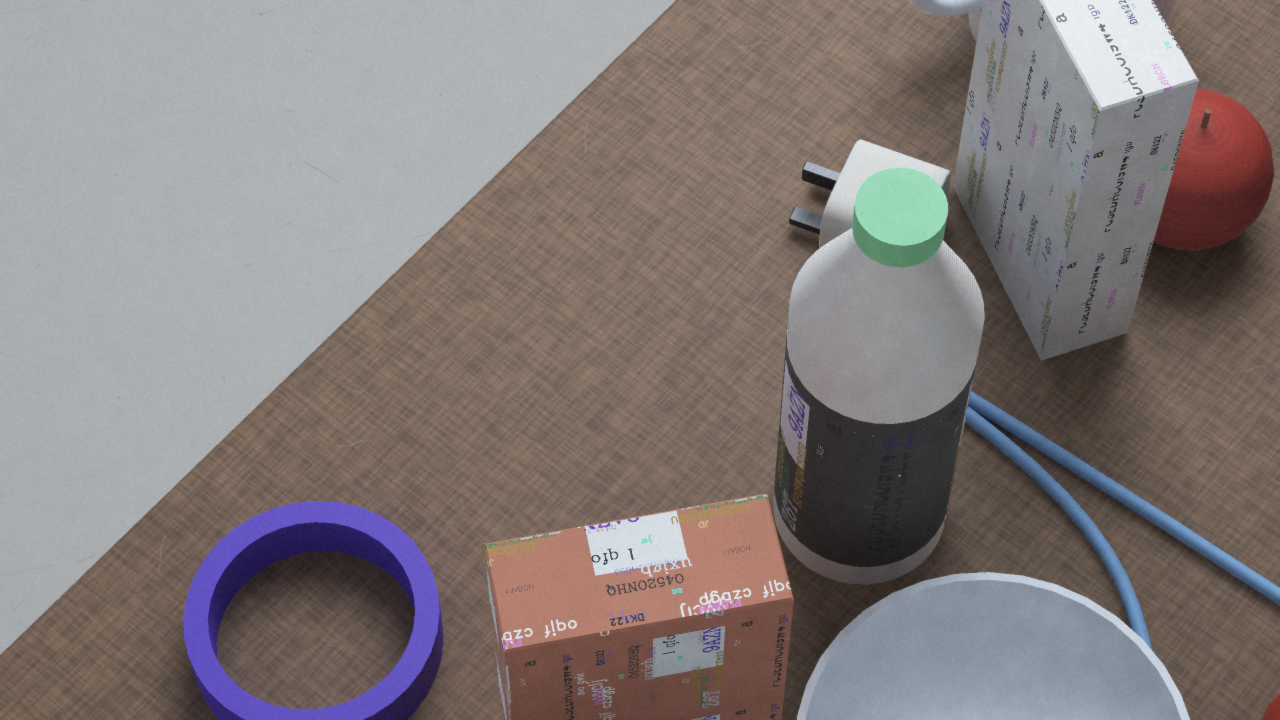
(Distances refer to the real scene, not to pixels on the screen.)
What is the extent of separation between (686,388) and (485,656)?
0.138 meters

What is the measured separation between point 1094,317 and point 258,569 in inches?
13.29

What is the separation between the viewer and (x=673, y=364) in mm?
1115

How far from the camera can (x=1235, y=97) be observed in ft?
3.873

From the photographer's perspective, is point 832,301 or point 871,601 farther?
point 871,601

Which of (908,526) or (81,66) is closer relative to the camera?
(908,526)

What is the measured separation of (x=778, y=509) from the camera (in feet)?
3.494

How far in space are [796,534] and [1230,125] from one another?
0.238 m

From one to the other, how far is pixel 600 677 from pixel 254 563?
208 millimetres

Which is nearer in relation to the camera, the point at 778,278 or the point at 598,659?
the point at 598,659

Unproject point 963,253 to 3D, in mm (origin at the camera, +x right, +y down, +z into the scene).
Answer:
(131, -43, 1141)

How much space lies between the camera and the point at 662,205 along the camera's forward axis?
1154 millimetres

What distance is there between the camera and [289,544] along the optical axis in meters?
1.064

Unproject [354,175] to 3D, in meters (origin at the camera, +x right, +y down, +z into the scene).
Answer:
(-0.233, -0.151, 2.297)

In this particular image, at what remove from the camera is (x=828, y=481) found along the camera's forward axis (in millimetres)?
1004

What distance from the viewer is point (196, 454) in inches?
85.25

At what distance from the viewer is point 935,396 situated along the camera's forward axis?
3.119 ft
